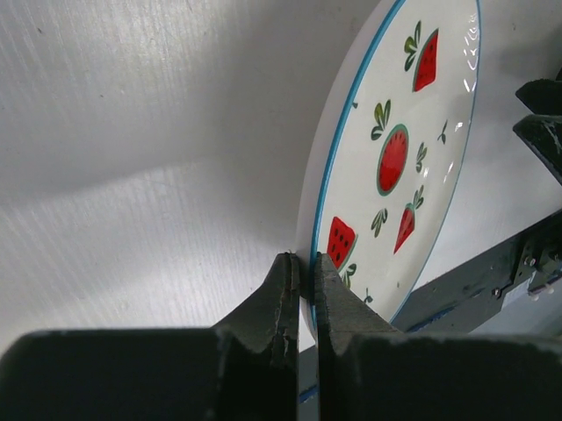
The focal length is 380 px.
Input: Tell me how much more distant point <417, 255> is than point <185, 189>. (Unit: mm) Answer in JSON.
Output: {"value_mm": 87}
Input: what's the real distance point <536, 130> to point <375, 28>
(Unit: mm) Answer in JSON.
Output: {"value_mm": 141}
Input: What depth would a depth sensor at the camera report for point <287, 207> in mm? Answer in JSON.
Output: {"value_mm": 231}
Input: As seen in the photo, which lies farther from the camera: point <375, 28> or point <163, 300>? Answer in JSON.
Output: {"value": "point <163, 300>"}
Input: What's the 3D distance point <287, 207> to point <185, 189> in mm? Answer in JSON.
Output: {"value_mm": 64}
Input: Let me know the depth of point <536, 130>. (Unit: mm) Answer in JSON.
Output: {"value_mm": 212}
